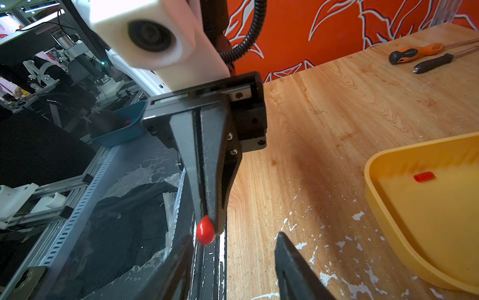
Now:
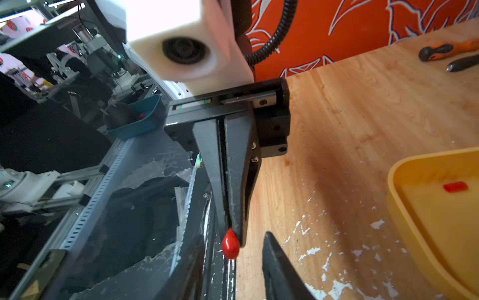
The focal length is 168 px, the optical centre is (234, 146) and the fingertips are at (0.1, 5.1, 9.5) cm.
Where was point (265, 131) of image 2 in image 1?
[244, 124]
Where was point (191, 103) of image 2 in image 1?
[169, 98]
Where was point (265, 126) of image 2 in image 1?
[243, 119]
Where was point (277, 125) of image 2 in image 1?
[254, 118]
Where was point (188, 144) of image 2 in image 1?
[168, 140]
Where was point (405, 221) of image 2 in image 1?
[381, 211]
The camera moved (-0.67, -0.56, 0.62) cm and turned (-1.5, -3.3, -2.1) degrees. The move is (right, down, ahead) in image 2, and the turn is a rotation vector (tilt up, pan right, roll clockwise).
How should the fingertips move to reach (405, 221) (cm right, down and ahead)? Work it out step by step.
In image 1: (381, 211)
Lens distortion: small
Without the rotation = (381, 211) rotated by (1.5, 3.3, 2.1) degrees = (395, 215)
Disparity in x = 395 − 405 = -10 px
Pixels from centre = 395 − 234 = 161 px
Depth = (focal length × move right − pixels from centre × move ahead) ÷ disparity = (168 × (-0.67) − 161 × 0.62) ÷ (-10) = (-112.56 − 99.82) ÷ (-10) = -212.38 ÷ (-10) = 21.2 cm
Right of the camera ≈ 21.7 cm
Down from the camera ≈ 9.0 cm
From the fingertips = (right, down, depth) − fingertips = (21.7, 9.0, 21.2) − (0.1, 5.1, 9.5) = (21.6, 3.9, 11.7) cm
If I closed now, would that point be between the fingertips? no
